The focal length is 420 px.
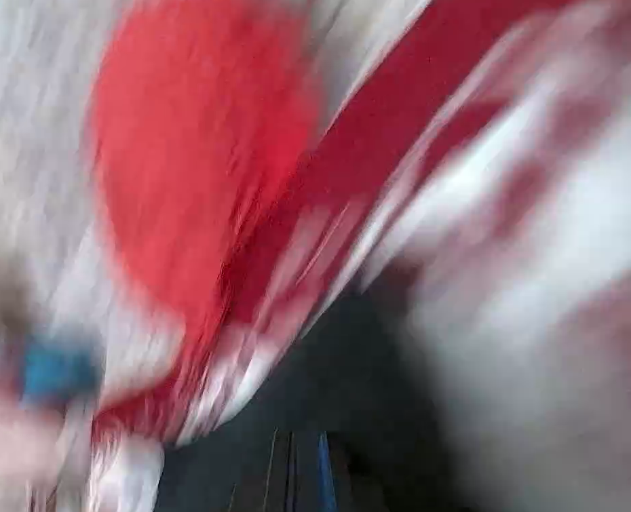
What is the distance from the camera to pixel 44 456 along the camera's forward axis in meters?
1.216

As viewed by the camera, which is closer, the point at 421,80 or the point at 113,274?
the point at 421,80

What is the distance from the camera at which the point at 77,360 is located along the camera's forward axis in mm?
1104

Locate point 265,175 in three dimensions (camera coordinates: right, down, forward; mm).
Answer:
(-37, -62, 313)

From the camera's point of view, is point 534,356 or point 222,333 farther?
point 222,333

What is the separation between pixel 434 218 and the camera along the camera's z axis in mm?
136

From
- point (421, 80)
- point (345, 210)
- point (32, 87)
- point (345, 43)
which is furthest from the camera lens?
point (32, 87)

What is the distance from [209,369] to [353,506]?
10.88 inches

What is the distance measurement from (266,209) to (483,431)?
9.31 inches

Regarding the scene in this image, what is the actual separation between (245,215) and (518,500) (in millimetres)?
275

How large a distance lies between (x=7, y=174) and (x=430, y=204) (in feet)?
2.556

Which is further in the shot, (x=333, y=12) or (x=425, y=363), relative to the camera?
(x=333, y=12)

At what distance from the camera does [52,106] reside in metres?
0.508

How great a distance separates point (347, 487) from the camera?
8.3 centimetres

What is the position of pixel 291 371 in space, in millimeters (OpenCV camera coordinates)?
(-11, 52, 182)

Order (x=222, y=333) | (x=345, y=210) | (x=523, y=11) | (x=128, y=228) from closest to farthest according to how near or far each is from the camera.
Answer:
(x=523, y=11) < (x=345, y=210) < (x=222, y=333) < (x=128, y=228)

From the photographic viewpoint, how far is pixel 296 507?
0.269ft

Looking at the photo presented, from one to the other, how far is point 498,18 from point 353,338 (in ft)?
0.441

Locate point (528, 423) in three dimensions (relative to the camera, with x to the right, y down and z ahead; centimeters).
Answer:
(5.4, 3.9, 8.8)

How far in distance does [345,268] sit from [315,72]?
0.615 feet

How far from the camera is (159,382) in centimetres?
59.3

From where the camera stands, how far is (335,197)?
201 millimetres

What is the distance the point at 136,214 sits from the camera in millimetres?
382
